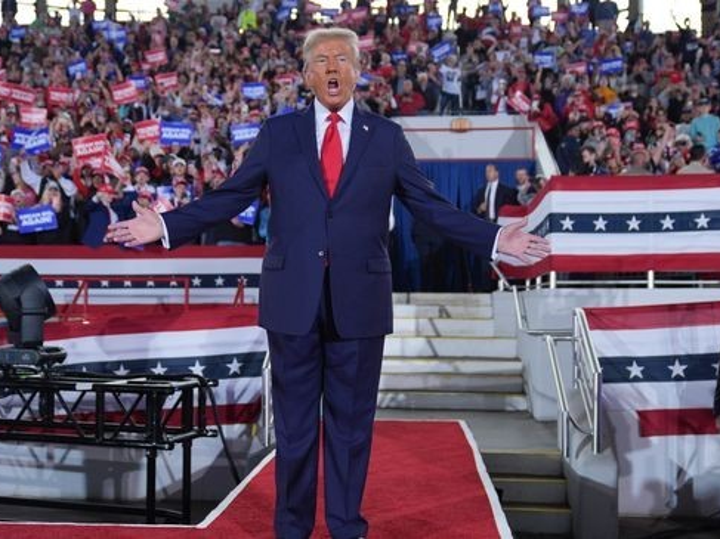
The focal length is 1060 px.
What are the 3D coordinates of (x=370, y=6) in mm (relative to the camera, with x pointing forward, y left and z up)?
(21087, -204, 5217)

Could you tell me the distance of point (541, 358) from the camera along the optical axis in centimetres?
895

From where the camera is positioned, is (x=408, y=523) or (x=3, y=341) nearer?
(x=408, y=523)

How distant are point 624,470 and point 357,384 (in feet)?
16.6

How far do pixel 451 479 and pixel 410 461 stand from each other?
0.68m

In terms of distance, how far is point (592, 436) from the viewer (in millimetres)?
7013

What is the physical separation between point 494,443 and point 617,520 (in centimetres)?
123

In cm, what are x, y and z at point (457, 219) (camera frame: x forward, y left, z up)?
(328, -30, 15)

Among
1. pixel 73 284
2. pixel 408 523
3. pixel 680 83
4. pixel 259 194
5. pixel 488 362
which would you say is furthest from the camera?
pixel 680 83

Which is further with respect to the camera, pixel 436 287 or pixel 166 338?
pixel 436 287

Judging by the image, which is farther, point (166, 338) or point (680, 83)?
point (680, 83)

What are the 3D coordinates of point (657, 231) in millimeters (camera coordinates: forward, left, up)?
(9320, -2589, 335)

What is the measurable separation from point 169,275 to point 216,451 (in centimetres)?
433

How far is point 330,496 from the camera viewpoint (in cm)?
328

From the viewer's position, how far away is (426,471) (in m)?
5.90

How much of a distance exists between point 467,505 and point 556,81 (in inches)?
479

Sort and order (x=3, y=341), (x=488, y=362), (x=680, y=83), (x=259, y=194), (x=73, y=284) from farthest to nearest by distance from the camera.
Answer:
(x=680, y=83)
(x=73, y=284)
(x=488, y=362)
(x=3, y=341)
(x=259, y=194)

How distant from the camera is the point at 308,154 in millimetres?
3226

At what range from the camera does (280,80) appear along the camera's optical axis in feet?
51.9

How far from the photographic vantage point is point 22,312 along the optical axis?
641 cm

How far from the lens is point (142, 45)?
19.7 m

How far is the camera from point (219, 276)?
12196mm

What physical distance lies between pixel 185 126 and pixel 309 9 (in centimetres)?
706
